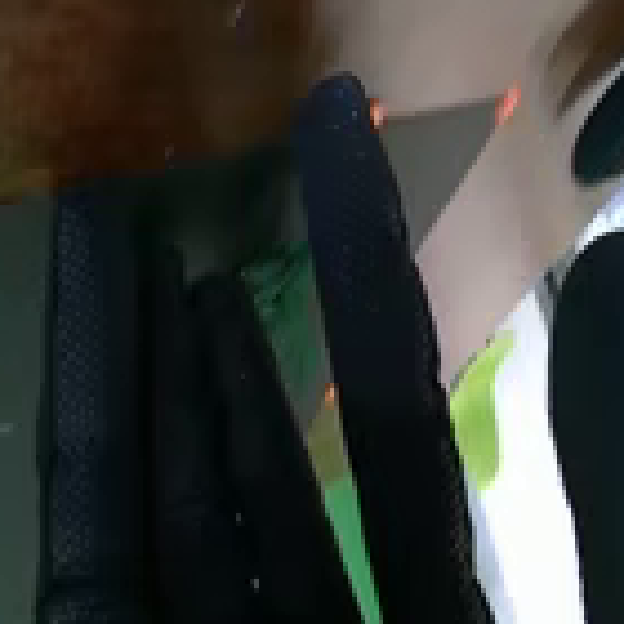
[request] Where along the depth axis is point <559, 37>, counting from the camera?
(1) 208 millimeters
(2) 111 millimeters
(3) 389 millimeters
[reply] 1
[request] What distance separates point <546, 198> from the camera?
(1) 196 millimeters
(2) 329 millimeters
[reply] 2
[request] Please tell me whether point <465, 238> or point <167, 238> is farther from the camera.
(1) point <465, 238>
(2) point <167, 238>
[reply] 1
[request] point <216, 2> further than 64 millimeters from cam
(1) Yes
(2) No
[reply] 1
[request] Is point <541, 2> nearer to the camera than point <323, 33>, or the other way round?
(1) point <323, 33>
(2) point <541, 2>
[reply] 1
